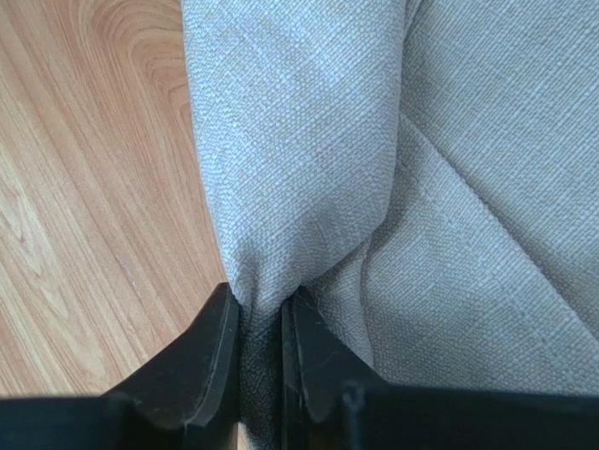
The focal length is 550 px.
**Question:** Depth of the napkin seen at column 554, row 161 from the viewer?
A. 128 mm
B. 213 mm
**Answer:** A. 128 mm

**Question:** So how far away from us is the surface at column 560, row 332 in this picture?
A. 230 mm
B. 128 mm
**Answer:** B. 128 mm

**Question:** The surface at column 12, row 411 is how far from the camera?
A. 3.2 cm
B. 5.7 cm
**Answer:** A. 3.2 cm

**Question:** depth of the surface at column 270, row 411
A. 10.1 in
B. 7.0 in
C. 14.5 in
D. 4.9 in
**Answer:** D. 4.9 in

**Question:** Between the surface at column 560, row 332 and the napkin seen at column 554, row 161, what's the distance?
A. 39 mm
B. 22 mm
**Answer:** A. 39 mm

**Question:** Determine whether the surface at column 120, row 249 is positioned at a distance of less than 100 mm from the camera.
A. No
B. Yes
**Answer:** A. No

